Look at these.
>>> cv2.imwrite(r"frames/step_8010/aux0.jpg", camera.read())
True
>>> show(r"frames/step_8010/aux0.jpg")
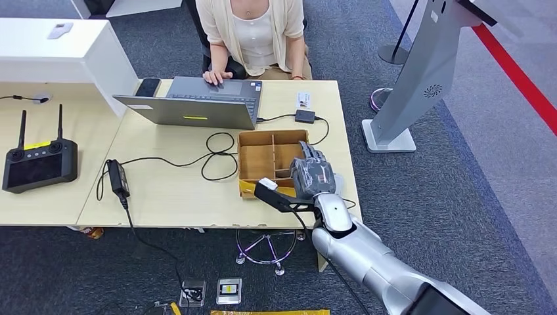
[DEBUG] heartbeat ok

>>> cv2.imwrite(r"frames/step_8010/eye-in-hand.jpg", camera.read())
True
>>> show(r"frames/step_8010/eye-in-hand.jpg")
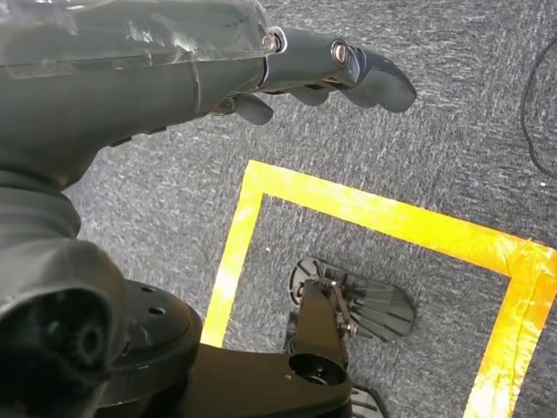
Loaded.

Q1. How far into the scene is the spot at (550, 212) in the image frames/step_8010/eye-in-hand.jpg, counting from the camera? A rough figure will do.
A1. Roughly 50 cm from the viewpoint.

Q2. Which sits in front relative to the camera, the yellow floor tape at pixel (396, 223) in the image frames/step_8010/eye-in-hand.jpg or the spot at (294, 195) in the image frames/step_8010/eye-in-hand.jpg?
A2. Pretty sure it's the yellow floor tape at pixel (396, 223) in the image frames/step_8010/eye-in-hand.jpg.

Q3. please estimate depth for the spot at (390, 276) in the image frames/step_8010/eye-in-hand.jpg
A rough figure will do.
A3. Roughly 62 cm from the viewpoint.

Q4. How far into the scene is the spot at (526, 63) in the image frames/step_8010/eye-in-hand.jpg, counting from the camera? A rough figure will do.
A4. Around 52 cm.

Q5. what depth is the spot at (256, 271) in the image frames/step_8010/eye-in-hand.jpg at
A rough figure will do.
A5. Depth: 78 cm.

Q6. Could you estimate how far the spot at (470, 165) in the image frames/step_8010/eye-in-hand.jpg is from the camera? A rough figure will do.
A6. Maybe 56 cm.

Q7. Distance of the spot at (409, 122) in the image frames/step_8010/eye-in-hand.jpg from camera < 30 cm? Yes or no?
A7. no

